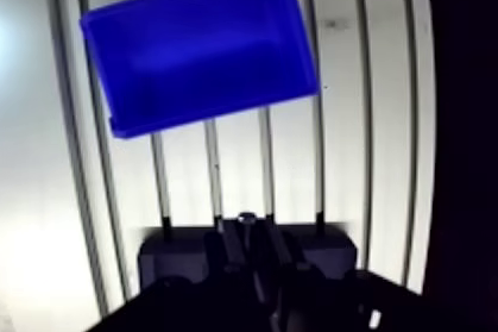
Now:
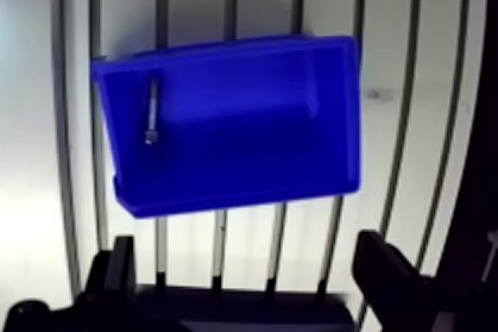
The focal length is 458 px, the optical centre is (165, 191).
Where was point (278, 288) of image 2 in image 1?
[278, 221]
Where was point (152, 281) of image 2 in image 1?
[159, 224]
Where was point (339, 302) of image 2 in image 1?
[340, 232]
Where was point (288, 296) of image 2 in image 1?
[289, 227]
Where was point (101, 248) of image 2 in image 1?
[109, 195]
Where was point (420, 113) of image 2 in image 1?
[379, 37]
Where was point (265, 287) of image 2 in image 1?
[265, 220]
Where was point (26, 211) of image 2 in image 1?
[40, 165]
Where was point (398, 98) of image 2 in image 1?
[355, 24]
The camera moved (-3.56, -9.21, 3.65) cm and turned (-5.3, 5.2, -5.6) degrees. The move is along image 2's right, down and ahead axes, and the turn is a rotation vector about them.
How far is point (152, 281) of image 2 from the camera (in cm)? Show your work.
Same point in image 1: (159, 224)
Lens distortion: small
Without the rotation = (159, 224) rotated by (5.3, -5.2, 5.6) degrees = (116, 179)
Parallax in y = 179 − 281 = -102 px
Pixels from centre = 179 − 191 = -12 px
Depth = (focal length × move down − pixels from centre × move ahead) / parallax = (458 × (-9.21) − (-12) × 3.65) / (-102) = (-4218.18 − (-43.8)) / (-102) = -4174.38 / (-102) = 40.9 cm
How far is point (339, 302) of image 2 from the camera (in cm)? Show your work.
Same point in image 1: (340, 232)
Lens distortion: too large to triangulate
Depth ≈ 40.6 cm
